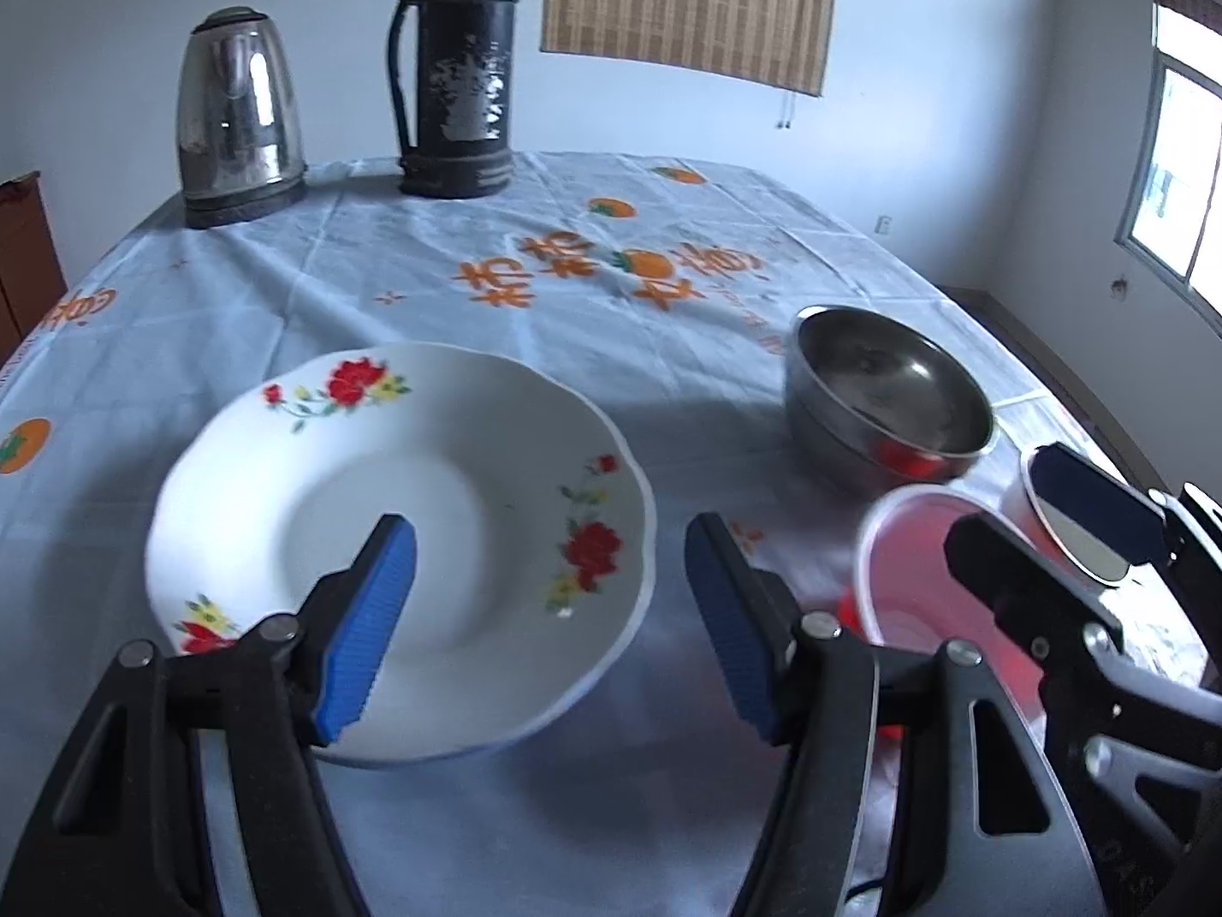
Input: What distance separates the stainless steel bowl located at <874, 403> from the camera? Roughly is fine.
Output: 25 cm from the camera.
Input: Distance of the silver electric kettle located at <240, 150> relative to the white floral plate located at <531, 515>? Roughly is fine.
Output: Close to 52 cm.
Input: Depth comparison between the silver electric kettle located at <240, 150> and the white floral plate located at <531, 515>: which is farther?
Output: The silver electric kettle is the more distant one.
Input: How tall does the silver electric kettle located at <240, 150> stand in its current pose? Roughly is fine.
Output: I'd say 22 cm.
